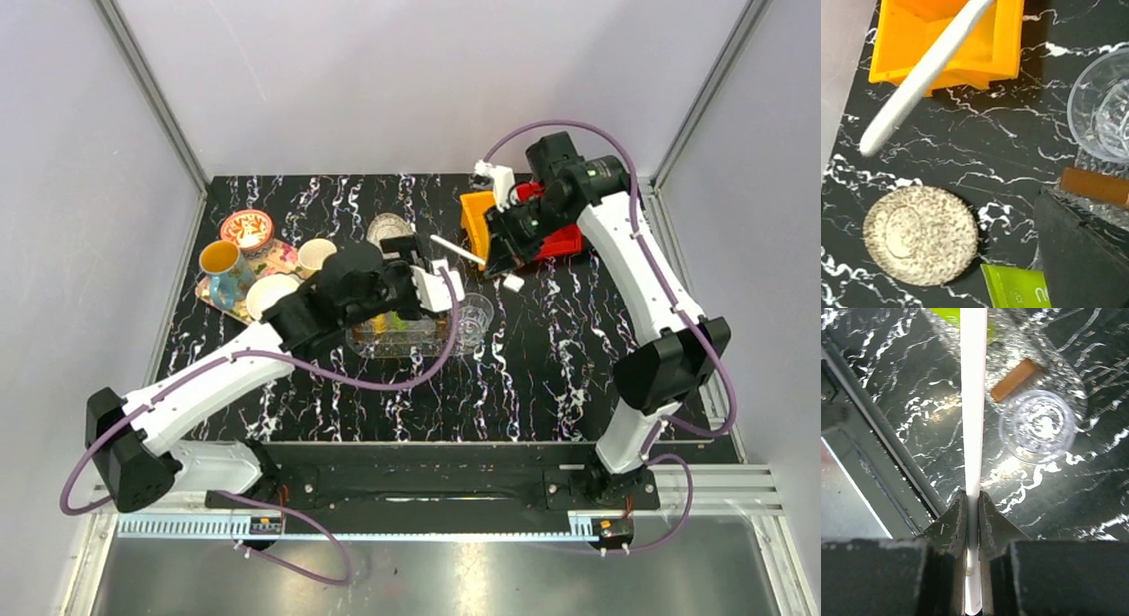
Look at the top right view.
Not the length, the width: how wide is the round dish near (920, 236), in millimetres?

approximately 117 millimetres

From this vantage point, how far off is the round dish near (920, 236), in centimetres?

approximately 52.7 centimetres

